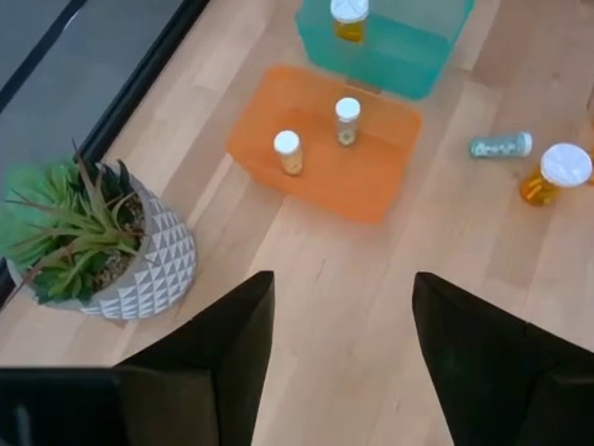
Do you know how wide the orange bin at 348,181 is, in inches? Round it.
Around 5 in across.
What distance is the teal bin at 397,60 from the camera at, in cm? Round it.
45 cm.
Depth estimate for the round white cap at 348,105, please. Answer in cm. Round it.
It's roughly 43 cm from the lens.
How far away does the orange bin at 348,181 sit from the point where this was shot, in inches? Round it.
It's roughly 19 in from the lens.
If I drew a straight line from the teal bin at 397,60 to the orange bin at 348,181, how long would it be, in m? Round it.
Just about 0.15 m.
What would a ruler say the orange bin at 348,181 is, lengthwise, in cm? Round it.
20 cm or so.
